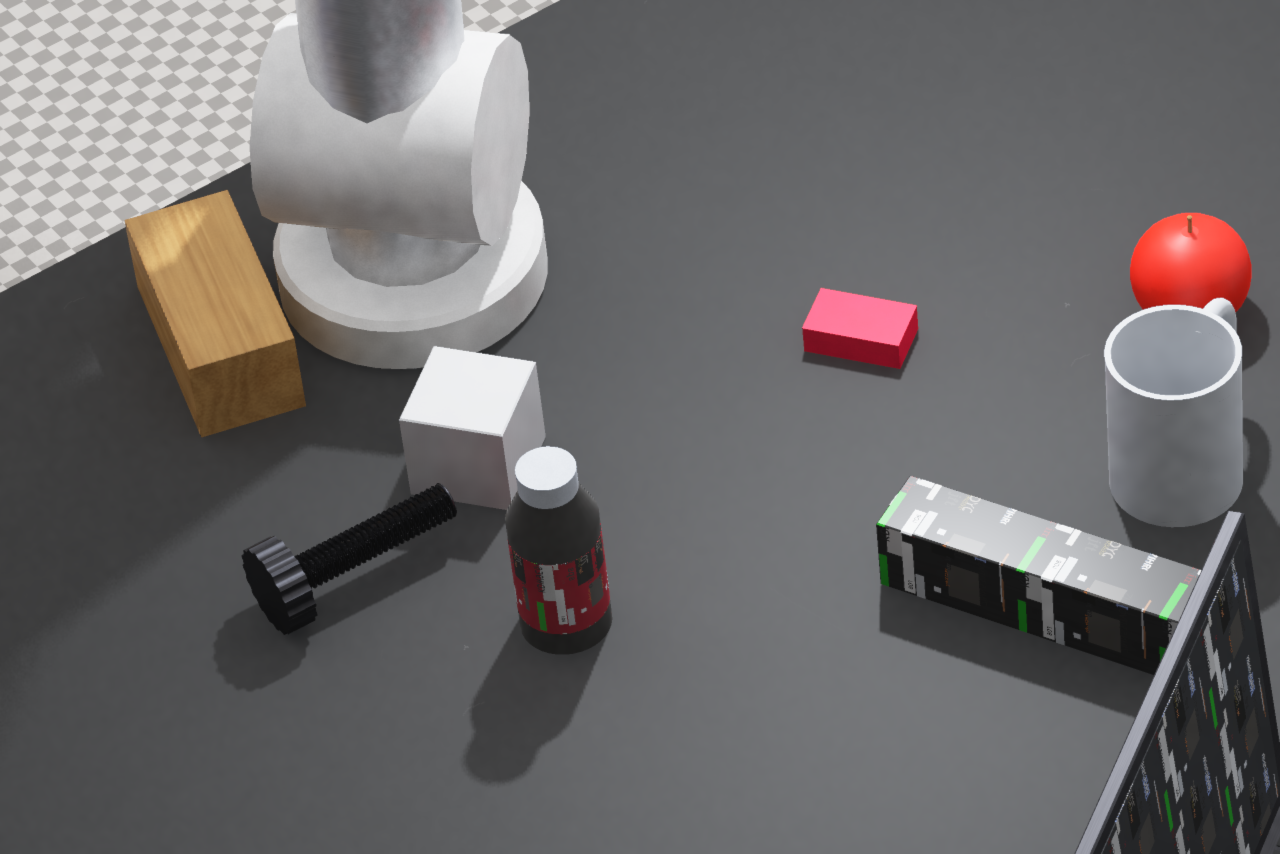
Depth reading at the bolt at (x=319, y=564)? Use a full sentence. The z-distance from the camera to the bolt at (x=319, y=564) is 9.3 ft.
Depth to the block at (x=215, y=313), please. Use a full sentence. The distance from the camera to the block at (x=215, y=313) comes out to 9.7 ft.
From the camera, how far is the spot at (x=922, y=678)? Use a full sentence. The spot at (x=922, y=678) is at a depth of 9.1 ft.
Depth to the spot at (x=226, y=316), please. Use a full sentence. The camera is separated from the spot at (x=226, y=316) by 9.7 ft.
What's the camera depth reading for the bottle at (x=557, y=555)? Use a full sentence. In camera coordinates, the bottle at (x=557, y=555) has a depth of 9.1 ft.
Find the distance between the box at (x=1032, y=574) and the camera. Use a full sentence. The distance from the camera to the box at (x=1032, y=574) is 9.1 ft.
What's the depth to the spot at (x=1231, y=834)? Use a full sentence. From the lens, the spot at (x=1231, y=834) is about 8.6 ft away.
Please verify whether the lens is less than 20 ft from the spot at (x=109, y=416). yes
